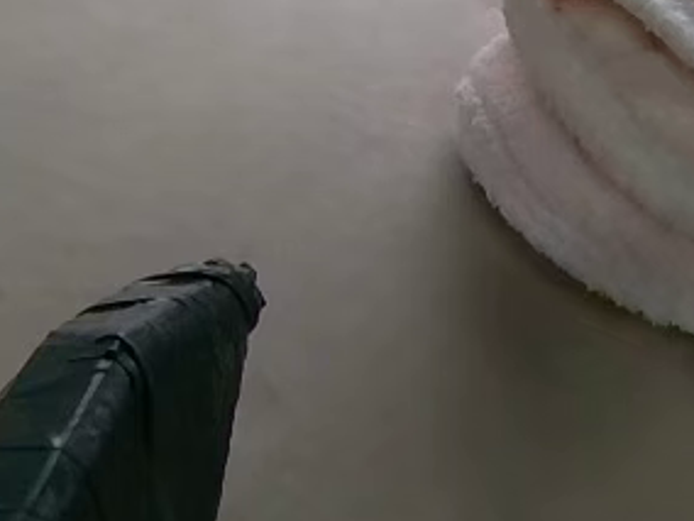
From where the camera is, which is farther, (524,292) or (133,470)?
(524,292)

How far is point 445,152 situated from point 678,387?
0.059 meters

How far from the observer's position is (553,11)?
151 millimetres

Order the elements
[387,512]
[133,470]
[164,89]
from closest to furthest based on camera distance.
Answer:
1. [133,470]
2. [387,512]
3. [164,89]

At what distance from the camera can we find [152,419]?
76 mm

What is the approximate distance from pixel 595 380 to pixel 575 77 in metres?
0.049

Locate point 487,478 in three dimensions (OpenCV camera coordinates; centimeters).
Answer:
(1.9, 2.9, 13.1)

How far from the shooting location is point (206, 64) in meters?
0.179

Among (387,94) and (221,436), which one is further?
(387,94)

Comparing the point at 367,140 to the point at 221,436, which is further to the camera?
the point at 367,140

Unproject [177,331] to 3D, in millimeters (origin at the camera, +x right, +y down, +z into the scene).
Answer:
(-14, 6, 83)

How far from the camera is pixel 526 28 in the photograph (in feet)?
0.508

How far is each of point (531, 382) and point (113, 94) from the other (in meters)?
0.086

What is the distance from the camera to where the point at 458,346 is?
14.6 cm

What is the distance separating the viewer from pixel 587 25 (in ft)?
0.496

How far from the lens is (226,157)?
0.165 m

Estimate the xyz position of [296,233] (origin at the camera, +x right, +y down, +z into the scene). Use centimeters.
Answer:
(-0.8, -0.4, 15.7)

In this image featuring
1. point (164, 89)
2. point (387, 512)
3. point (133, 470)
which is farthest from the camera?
point (164, 89)

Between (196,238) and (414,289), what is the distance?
0.035 metres

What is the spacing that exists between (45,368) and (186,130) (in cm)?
9.9

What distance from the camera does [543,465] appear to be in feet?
0.439

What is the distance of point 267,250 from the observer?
15.4cm

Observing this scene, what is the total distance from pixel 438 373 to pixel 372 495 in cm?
2.3
